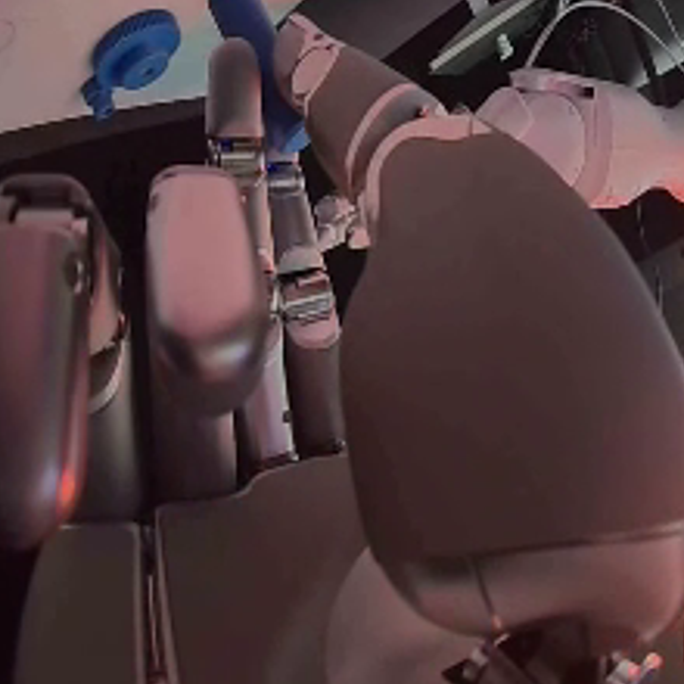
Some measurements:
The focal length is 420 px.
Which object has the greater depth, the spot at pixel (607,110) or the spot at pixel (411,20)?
Of the spot at pixel (607,110) and the spot at pixel (411,20), the more distant from the viewpoint is the spot at pixel (411,20).
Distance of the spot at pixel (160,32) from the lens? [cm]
From the lens, the spot at pixel (160,32) is about 21.2 cm away.
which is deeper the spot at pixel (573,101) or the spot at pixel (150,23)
Between the spot at pixel (573,101) and the spot at pixel (150,23), the one lying at greater depth is the spot at pixel (573,101).
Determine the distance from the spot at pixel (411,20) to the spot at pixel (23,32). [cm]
Going straight from the spot at pixel (411,20) to the spot at pixel (23,32) covers 57.9 cm.
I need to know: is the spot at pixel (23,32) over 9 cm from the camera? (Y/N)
Y.
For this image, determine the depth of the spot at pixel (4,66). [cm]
From the lens, the spot at pixel (4,66) is about 16.2 cm away.
